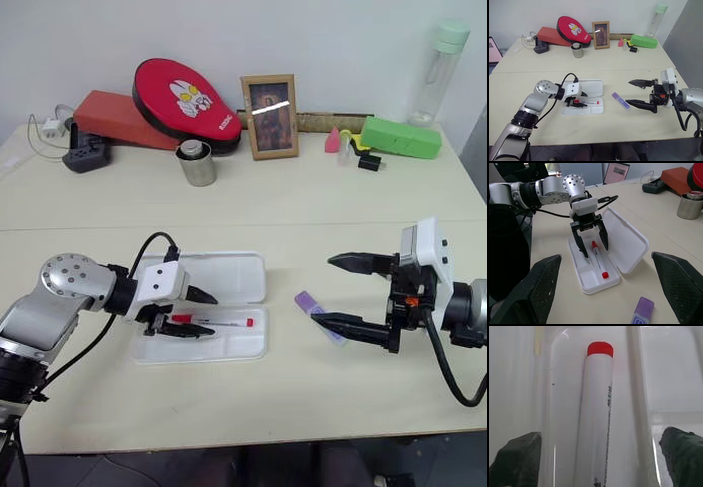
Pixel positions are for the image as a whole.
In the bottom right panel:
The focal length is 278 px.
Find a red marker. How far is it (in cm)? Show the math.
Location: (594, 457)
Endpoints: (575, 461), (607, 464)
Span in the image = √((607 - 575)² + (464 - 461)²) = 32 px
Actual span ≈ 1.5 cm
Depth = focal length × actual span / span in the image = 278 × 1.5 / 32 = 13.0 cm
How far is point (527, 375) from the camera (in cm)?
14.9
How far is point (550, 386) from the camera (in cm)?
14.6
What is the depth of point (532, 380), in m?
0.147
